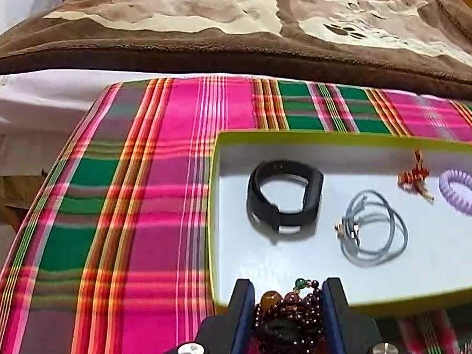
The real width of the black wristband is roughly 2.0 in.
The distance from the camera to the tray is 9.0 in.
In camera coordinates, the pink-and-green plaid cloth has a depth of 7.1 in.
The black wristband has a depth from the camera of 8.8 in.
